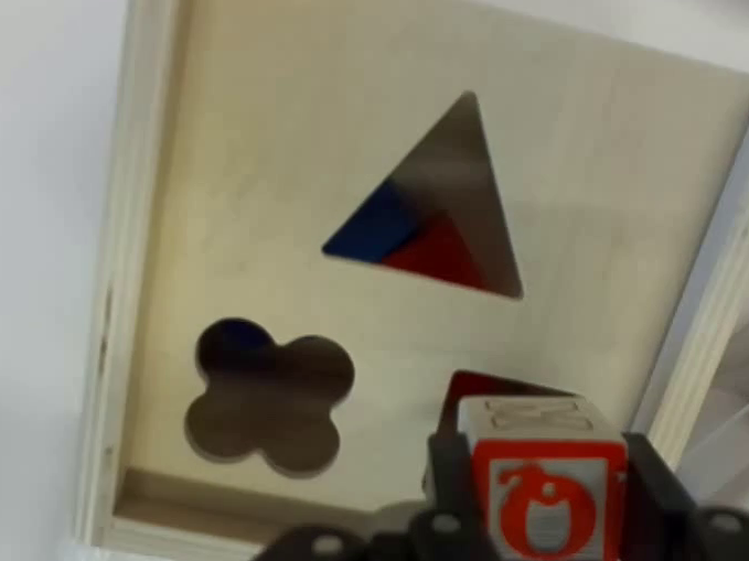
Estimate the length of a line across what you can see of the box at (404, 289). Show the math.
True span ≈ 14.1 cm
Opposite edges: (103, 255), (732, 327)
Span in pixels = √((732 − 103)² + (327 − 255)²) = 633 px
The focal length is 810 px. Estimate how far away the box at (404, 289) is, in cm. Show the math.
Depth = focal length × true span / span in pixels = 810 × 14.1 / 633 = 18.0 cm
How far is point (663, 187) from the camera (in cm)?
18.2
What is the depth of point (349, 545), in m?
0.120
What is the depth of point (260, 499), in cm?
21.3
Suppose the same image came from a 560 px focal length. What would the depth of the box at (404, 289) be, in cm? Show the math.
Depth = focal length × true span / span in pixels = 560 × 14.1 / 633 = 12.5 cm
